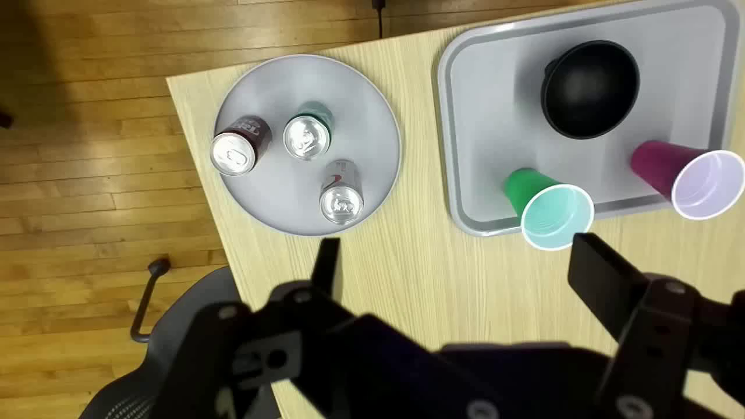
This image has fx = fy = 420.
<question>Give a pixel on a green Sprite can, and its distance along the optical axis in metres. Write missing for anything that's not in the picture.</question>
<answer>(308, 135), 0.498 meters</answer>
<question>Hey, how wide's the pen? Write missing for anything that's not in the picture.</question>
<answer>missing</answer>
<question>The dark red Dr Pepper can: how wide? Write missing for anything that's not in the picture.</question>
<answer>0.052 meters.</answer>
